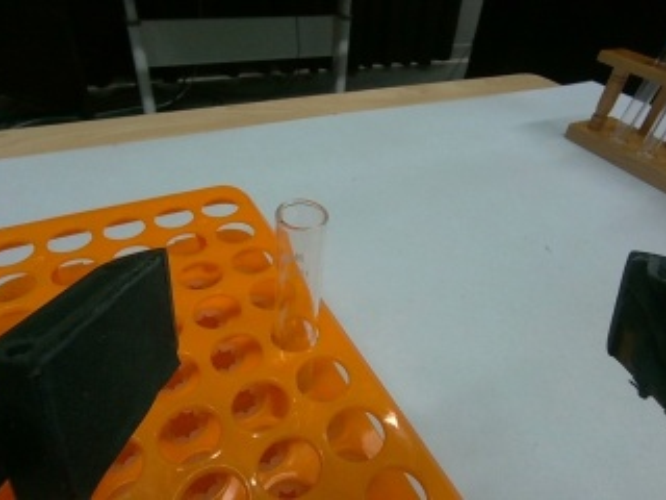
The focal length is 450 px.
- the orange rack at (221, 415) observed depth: 14.2 cm
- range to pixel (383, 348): 22.8 cm
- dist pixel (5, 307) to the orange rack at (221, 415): 9.6 cm
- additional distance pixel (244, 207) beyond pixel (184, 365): 7.2 cm
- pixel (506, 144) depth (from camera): 42.7 cm
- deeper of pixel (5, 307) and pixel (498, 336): Pixel (498, 336)
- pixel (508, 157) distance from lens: 40.6 cm
